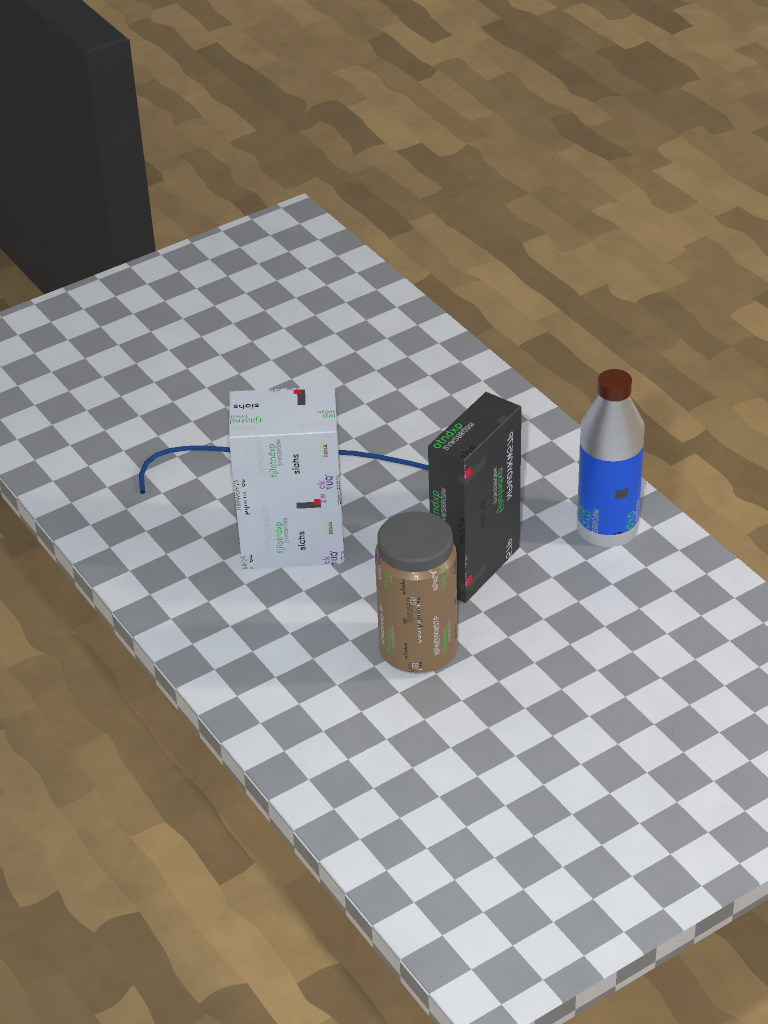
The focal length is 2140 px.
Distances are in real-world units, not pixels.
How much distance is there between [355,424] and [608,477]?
31.2cm

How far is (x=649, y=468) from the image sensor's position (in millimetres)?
3038

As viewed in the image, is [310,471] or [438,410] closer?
[310,471]

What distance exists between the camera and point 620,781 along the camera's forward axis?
69.90 inches

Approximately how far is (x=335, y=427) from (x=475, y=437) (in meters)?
0.127

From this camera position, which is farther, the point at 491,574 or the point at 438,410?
the point at 438,410

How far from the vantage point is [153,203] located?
3.586 metres

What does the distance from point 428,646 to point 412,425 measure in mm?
348

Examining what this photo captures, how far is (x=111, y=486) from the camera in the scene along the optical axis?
2.076m

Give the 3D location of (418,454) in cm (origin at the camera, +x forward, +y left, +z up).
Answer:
(209.7, -3.4, 5.6)

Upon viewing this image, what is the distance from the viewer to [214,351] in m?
2.232

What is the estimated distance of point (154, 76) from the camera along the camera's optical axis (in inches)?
153.42

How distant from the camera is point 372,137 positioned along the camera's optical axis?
3.718 m

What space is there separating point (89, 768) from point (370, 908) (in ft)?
3.365

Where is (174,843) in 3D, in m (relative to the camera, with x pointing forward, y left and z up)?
(2.555, 0.250, -0.396)

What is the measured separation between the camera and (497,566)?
1.966 m
